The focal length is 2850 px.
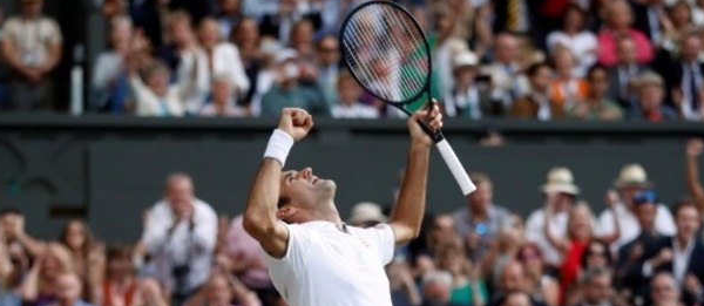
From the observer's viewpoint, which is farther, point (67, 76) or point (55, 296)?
point (67, 76)

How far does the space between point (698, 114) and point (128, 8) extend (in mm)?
4253

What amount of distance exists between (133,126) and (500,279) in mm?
3100

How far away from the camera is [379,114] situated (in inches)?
793

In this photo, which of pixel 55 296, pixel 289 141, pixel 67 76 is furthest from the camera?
pixel 67 76

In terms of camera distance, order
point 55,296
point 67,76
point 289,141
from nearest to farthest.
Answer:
point 289,141
point 55,296
point 67,76

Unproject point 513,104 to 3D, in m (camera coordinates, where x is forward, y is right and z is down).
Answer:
(20.46, 1.16, -0.34)

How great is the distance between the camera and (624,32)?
21.3m

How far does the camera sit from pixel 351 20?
40.9 ft

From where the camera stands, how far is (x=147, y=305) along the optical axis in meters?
17.1

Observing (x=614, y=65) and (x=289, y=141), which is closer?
(x=289, y=141)

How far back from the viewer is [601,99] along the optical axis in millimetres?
20603

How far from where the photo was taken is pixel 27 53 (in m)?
19.9

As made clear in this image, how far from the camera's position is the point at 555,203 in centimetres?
1930

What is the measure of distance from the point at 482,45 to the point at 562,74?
2.38 feet

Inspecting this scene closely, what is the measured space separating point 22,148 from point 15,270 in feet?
6.94

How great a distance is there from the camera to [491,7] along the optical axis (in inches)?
852

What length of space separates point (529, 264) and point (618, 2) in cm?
406

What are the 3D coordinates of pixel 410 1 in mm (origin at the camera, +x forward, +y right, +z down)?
(21441, 437, -1138)

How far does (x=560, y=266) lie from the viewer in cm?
1838

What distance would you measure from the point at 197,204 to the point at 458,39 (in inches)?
121

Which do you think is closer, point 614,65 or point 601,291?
point 601,291

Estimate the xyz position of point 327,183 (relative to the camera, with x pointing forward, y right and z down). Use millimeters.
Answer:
(11859, -100, 127)
